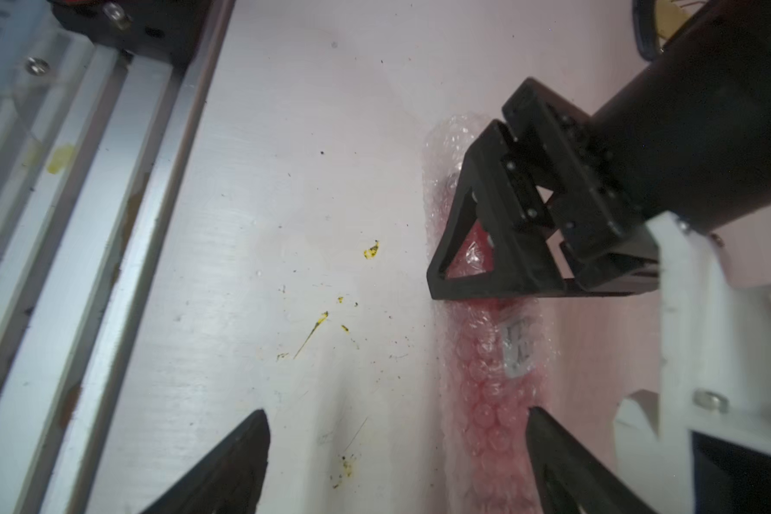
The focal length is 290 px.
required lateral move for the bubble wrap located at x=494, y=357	Right.
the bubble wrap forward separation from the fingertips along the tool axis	4.7 cm.
